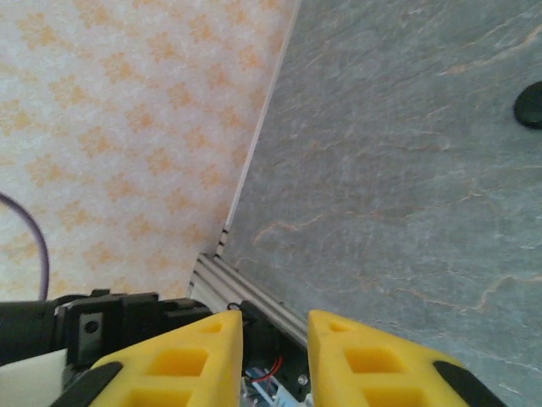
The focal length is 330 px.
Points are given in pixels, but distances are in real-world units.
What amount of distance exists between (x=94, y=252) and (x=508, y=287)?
67.0cm

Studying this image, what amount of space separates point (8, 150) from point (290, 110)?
487 millimetres

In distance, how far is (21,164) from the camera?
0.55 metres

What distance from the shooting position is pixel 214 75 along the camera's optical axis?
71.5 cm

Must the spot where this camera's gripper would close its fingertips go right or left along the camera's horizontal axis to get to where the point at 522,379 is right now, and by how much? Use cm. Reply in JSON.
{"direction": "right", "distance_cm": 22.9}

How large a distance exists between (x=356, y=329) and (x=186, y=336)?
3.9 cm

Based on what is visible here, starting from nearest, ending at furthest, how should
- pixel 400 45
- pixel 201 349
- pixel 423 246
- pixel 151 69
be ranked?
pixel 201 349, pixel 423 246, pixel 400 45, pixel 151 69

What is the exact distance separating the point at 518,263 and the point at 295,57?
1.745 ft

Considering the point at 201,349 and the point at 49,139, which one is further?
the point at 49,139

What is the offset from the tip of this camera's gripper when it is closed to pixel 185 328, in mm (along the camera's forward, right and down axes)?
(-15, -21, -5)

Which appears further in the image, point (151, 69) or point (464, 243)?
point (151, 69)

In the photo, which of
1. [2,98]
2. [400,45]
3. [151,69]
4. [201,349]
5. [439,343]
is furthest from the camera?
[151,69]

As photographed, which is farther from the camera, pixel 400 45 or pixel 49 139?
pixel 49 139

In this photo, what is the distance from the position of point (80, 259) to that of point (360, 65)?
62.1 cm

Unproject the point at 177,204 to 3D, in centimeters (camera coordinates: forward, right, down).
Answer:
(73.1, -21.4, 0.9)

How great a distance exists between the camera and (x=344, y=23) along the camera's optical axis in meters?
0.58

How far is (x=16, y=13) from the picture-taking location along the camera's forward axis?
504 millimetres

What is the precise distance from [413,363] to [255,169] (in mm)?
642

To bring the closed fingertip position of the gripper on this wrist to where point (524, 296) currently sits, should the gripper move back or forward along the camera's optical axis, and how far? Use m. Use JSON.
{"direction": "forward", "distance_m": 0.222}

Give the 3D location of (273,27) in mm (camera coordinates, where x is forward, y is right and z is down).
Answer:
(773, -3, -406)

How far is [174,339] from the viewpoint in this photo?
7.2cm

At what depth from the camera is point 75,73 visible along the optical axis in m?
0.56

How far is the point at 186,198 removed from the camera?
0.74m

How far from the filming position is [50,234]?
1.955 ft

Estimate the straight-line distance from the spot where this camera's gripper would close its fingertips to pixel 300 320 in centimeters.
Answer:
45.2

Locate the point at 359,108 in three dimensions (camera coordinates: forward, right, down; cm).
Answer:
(51.6, 13.3, -14.3)

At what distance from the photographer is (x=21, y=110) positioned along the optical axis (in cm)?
53.2
